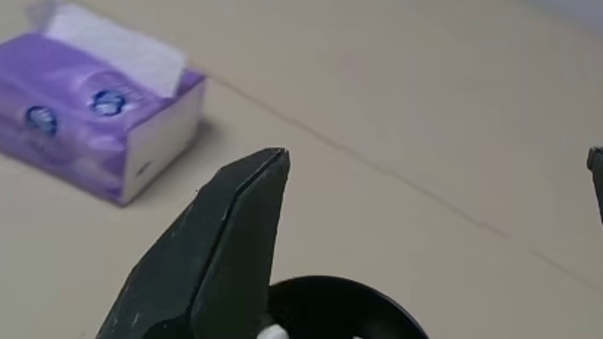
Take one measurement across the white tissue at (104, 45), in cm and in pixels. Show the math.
Real size ≈ 2.5 cm
Edges: (98, 58), (115, 24)
Apparent size = sqrt((115 - 98)^2 + (58 - 24)^2) = 38 px
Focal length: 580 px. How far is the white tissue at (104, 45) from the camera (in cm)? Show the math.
Depth = focal length * real size / apparent size = 580 * 2.5 / 38 = 38.2 cm
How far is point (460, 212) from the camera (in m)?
0.471
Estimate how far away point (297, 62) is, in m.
0.582
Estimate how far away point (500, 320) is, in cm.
39.2
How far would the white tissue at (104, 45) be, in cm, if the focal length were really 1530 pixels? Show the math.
Depth = focal length * real size / apparent size = 1530 * 2.5 / 38 = 100.7 cm
